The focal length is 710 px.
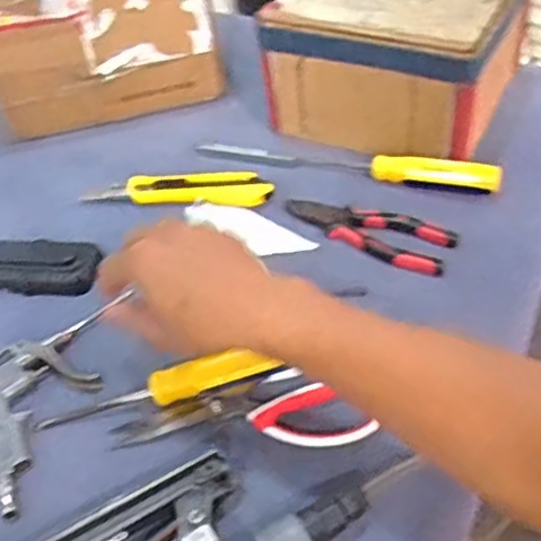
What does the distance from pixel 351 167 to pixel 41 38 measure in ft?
1.10

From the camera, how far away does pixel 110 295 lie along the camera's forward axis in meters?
0.49

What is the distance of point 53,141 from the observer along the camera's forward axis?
2.531ft

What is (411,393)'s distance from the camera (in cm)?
37.3

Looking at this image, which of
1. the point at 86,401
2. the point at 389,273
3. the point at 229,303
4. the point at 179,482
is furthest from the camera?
the point at 389,273

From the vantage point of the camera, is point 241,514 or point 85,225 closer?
point 241,514

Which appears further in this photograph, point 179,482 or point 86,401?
point 86,401

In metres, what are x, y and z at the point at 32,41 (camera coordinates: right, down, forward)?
(-0.237, -0.229, 0.713)

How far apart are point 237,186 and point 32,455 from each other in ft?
0.95

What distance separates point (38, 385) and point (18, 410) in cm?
2.3

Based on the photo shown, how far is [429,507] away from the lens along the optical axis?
0.46 metres

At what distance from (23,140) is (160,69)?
168mm

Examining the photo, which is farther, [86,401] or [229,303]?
[86,401]

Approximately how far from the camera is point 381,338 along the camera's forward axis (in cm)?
38.6

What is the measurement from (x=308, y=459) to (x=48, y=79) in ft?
1.60

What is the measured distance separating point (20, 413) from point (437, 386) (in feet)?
1.00

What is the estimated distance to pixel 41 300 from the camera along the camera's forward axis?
0.59 metres

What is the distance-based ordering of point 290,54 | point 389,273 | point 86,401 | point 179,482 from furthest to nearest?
point 290,54, point 389,273, point 86,401, point 179,482

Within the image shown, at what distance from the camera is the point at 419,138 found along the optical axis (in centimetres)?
66.5

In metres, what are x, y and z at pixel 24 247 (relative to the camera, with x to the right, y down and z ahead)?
(-0.214, -0.020, 0.628)

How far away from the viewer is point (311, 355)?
0.40m

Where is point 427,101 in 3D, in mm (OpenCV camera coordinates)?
(141, -153, 628)

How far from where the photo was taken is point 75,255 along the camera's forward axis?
615 mm
